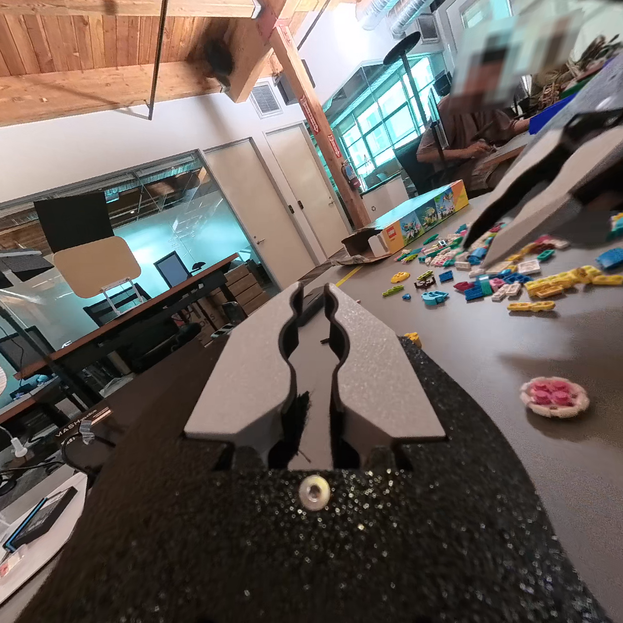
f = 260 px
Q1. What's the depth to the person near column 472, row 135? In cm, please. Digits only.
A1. 176.3

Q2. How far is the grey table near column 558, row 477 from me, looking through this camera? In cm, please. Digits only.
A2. 12.0

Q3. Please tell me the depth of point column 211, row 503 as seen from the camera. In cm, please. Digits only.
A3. 4.8

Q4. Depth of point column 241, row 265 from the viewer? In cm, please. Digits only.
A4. 416.3

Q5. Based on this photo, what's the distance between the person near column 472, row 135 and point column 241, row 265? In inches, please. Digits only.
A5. 129.4

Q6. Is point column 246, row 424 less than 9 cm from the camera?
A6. Yep.

